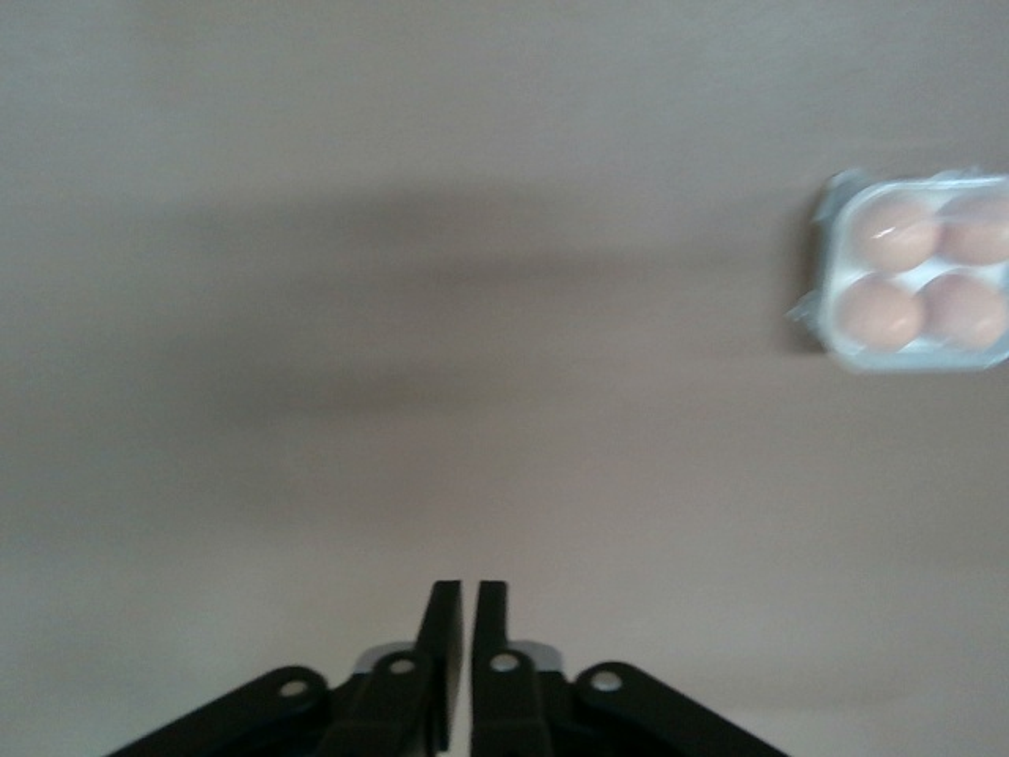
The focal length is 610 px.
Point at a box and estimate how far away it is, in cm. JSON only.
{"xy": [915, 273], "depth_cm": 33.8}
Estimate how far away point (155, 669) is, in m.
0.545
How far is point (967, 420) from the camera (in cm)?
41.7
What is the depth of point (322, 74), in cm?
34.0
